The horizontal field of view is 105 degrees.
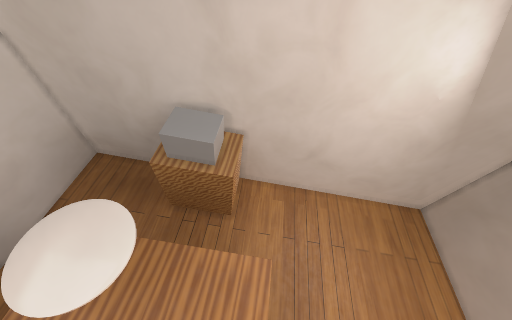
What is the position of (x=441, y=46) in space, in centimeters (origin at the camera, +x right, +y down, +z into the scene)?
(94.8, -58.0, 100.7)

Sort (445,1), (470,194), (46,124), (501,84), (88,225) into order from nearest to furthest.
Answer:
1. (88,225)
2. (445,1)
3. (501,84)
4. (46,124)
5. (470,194)

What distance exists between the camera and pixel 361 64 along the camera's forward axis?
3.683 feet

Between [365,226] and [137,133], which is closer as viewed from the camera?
[137,133]

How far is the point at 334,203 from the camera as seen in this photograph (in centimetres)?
216.3

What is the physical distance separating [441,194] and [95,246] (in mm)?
2765

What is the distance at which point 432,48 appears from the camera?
101.8cm

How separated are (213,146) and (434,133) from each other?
1.575 m

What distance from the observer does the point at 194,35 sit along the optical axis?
1115 mm

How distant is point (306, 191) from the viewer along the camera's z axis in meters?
2.212

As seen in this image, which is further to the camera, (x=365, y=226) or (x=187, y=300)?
(x=365, y=226)

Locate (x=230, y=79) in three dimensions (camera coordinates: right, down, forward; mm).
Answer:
(-168, -530, 1297)

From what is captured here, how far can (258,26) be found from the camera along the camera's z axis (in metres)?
1.040

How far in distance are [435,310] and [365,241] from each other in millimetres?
693

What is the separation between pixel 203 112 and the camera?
55.20 inches

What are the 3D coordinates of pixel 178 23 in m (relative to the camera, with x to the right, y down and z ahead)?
(-0.424, -0.747, 1.078)

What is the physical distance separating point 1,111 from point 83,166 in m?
0.826

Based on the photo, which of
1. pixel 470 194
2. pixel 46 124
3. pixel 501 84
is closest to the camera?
pixel 501 84

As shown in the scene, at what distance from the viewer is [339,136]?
5.119 ft

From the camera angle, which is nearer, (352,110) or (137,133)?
(352,110)

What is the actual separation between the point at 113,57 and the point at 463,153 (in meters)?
2.630

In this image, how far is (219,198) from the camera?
5.500ft

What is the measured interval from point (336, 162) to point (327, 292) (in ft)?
3.617
